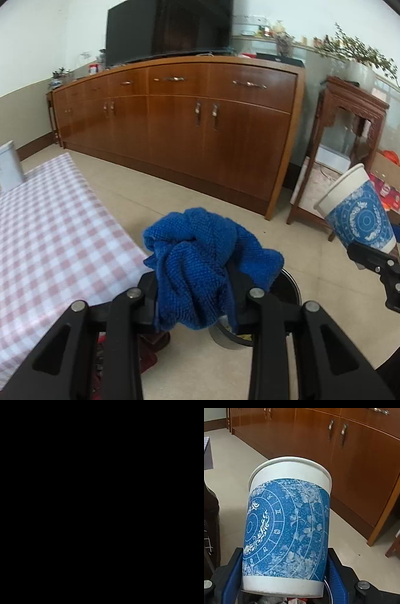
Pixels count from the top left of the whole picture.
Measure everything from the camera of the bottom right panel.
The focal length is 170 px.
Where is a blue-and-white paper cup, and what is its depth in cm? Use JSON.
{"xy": [286, 527], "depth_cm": 9.1}
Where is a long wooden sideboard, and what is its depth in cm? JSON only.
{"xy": [337, 428], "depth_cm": 77.6}
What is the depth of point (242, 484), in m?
1.217
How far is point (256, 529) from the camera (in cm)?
9.7
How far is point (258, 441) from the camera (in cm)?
161.1
